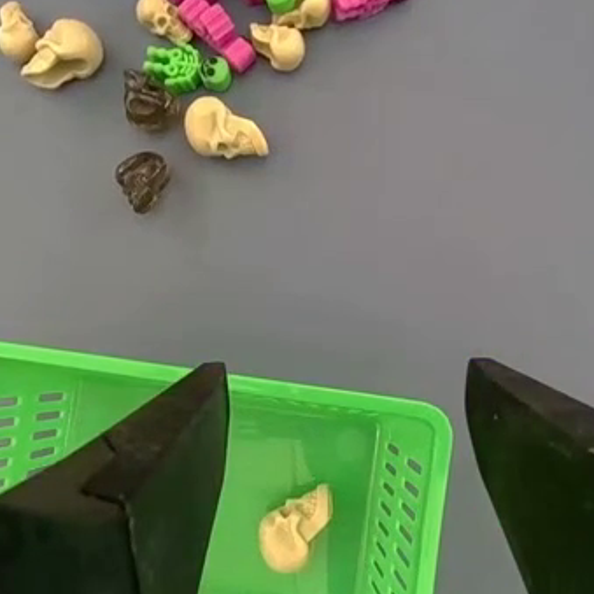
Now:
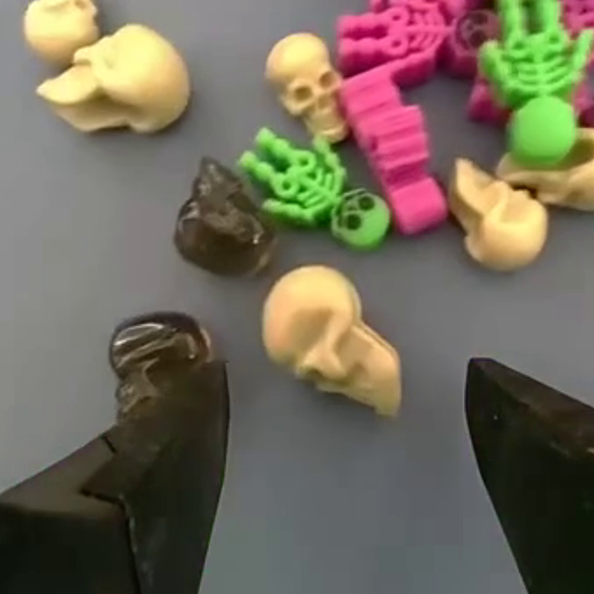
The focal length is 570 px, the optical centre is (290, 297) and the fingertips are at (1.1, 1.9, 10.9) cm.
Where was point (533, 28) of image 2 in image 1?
out of view
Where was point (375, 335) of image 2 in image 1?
[240, 117]
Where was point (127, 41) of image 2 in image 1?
[61, 27]
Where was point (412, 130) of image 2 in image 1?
[221, 16]
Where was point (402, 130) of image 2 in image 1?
[216, 17]
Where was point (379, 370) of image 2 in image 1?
[249, 130]
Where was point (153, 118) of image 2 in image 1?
[90, 65]
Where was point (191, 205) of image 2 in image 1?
[129, 94]
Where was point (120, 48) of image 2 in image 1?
[59, 32]
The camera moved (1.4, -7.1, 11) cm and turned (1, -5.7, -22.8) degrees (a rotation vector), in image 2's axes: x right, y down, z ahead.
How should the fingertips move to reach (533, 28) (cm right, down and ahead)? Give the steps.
Match in image 1: out of view, so can't triangulate
Estimated depth: about 10.9 cm
Right of the camera = (x - centre x) * depth / focal length = (533 - 290) * 10.9 / 570 = 4.6 cm
Down from the camera = (y - centre y) * depth / focal length = (28 - 297) * 10.9 / 570 = -5.1 cm
Offset = (right, down, depth) - fingertips = (4.6, -5.1, 10.9) - (1.1, 1.9, 10.9) = (3.5, -7.0, 0.0) cm
Between the fingers? no
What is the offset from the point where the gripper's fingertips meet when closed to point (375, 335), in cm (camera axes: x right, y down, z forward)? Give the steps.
Match in image 1: (240, 117)
Lens distortion: small
Without the rotation = (240, 117) rotated by (-1, 5.7, 22.8) degrees = (367, 133)
Disparity in y = 133 - 335 = -202 px
Pixels from centre = 133 - 297 = -164 px
Depth = (focal length * move down - pixels from centre * move ahead) / disparity = (570 * (-7.1) - (-164) * 11) / (-202) = (-4047 - (-1804)) / (-202) = -2243 / (-202) = 11.1 cm
Right of the camera = (x - centre x) * depth / focal length = (375 - 290) * 11.1 / 570 = 1.7 cm
Down from the camera = (y - centre y) * depth / focal length = (335 - 297) * 11.1 / 570 = 0.7 cm
Offset = (right, down, depth) - fingertips = (1.7, 0.7, 11.1) - (1.1, 1.9, 10.9) = (0.6, -1.2, 0.2) cm
Between the fingers? maybe
